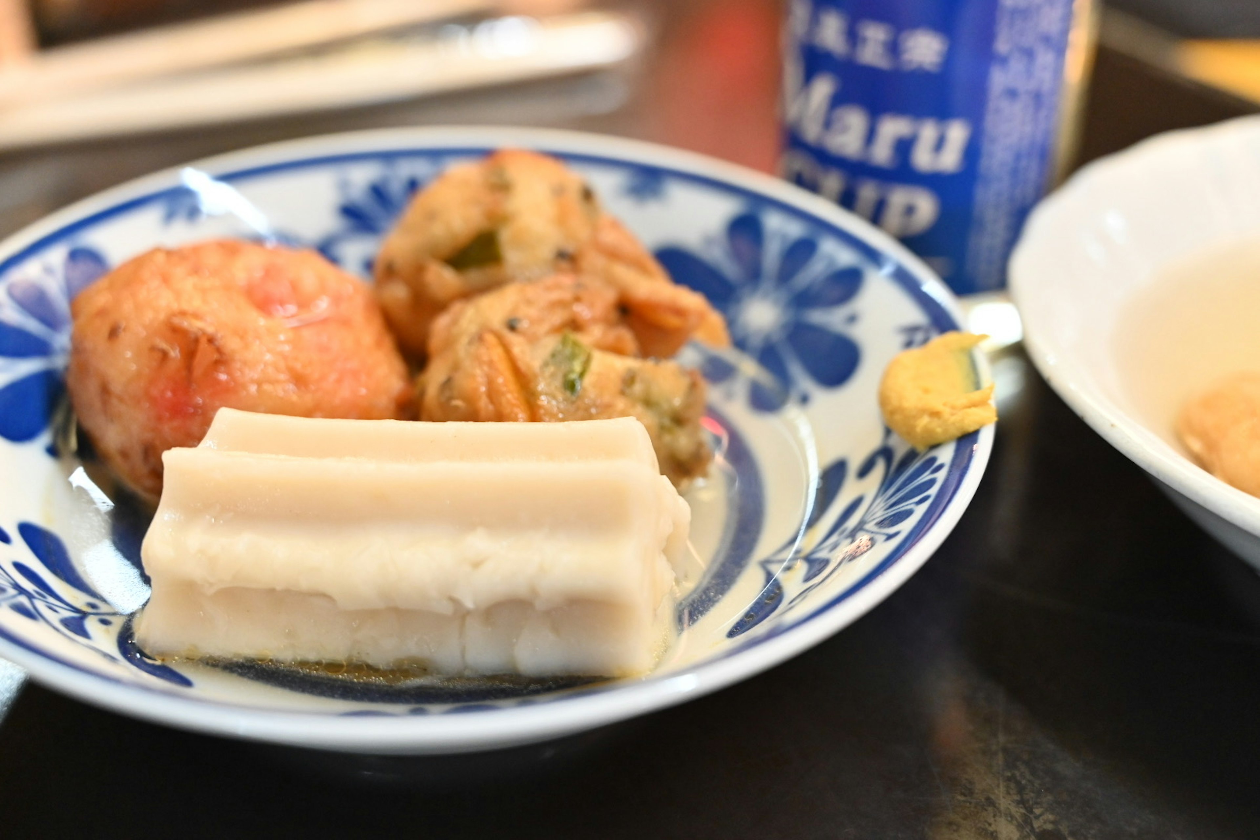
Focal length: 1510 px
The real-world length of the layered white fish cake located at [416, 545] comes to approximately 8.3 centimeters.
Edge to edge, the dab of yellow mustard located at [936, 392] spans 1.9 centimeters.
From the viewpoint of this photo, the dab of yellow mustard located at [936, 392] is 26.5 centimeters away.
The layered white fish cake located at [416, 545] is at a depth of 22.9 centimeters.
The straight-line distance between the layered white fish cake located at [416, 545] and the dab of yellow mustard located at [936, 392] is 9.6 centimeters.
